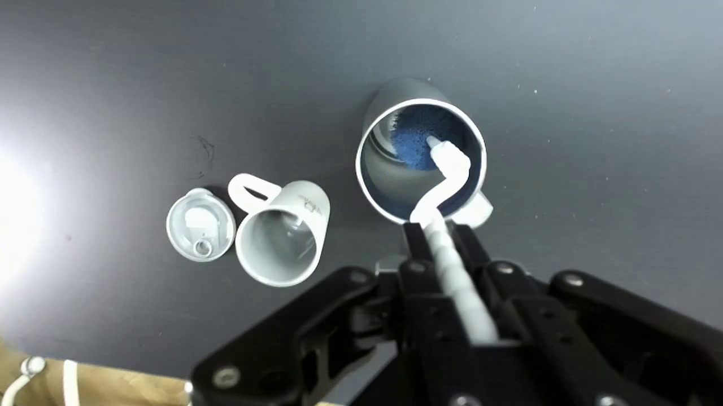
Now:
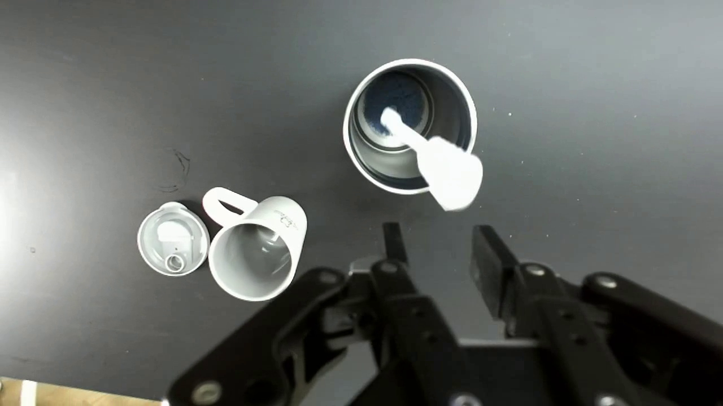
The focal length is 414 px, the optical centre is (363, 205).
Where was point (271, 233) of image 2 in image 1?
[295, 218]
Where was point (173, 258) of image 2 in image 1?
[201, 243]
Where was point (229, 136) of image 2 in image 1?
[252, 122]
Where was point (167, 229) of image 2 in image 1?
[194, 215]
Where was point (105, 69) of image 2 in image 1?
[130, 58]
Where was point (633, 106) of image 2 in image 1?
[668, 81]
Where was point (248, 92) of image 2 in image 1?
[270, 77]
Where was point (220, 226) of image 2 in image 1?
[246, 213]
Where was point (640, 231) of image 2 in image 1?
[673, 212]
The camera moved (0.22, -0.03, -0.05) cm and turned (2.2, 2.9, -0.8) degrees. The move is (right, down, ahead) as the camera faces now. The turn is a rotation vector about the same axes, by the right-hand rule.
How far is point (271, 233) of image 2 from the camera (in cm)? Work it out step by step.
Same point in image 1: (295, 218)
Lens distortion: small
Corrected for the turn = (295, 218) rotated by (-2.2, -2.9, 0.8) degrees = (273, 233)
Parallax in x = 273 - 271 = 2 px, too small to triangulate
Depth ~ 51.1 cm
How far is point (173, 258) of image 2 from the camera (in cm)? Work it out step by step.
Same point in image 1: (201, 243)
Lens distortion: small
Corrected for the turn = (201, 243) rotated by (-2.2, -2.9, 0.8) degrees = (175, 258)
Parallax in x = 175 - 173 = 2 px, too small to triangulate
Depth ~ 52.7 cm
